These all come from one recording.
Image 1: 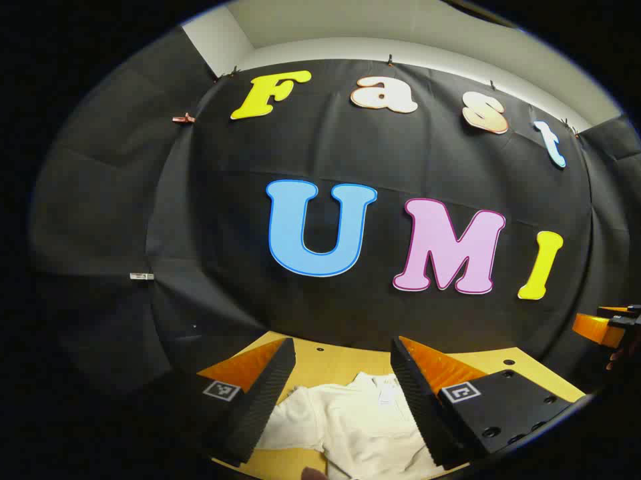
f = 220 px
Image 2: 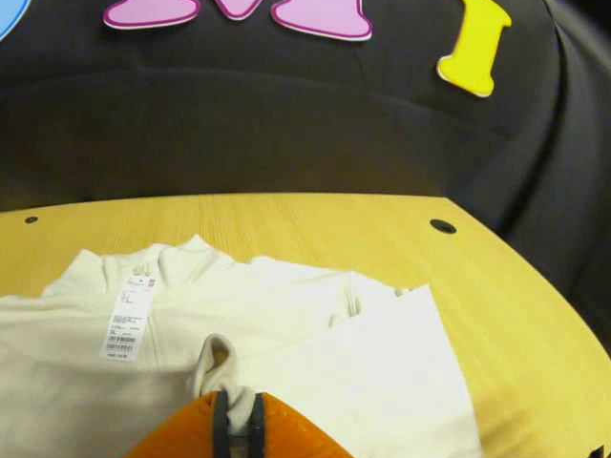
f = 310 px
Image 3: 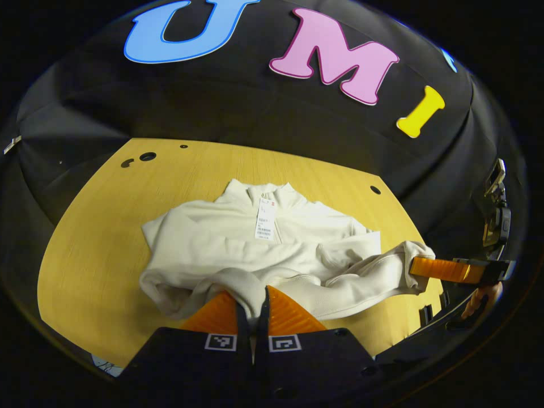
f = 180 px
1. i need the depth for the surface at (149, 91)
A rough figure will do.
31cm
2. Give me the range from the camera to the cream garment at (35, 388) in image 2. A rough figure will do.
13cm
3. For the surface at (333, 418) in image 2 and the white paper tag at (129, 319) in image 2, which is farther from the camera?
The white paper tag at (129, 319) in image 2
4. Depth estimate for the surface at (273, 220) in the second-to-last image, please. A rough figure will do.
45cm
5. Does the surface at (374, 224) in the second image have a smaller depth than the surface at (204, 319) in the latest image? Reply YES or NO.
NO
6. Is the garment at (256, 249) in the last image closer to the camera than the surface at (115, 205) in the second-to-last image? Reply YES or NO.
YES
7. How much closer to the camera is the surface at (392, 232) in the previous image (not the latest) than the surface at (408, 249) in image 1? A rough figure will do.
11cm
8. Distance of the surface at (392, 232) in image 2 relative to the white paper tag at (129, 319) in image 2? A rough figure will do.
39cm
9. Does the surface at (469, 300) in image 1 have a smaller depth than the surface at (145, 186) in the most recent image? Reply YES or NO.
NO
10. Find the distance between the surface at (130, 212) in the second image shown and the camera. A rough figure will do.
42cm
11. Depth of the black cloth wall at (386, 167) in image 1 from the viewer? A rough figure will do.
58cm
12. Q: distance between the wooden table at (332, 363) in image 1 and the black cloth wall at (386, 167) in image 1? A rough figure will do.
72cm
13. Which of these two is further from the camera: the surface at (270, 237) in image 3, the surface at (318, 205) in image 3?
The surface at (318, 205) in image 3
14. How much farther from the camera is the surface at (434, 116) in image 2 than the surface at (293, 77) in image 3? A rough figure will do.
16cm
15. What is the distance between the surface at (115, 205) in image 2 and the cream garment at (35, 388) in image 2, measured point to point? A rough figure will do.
37cm
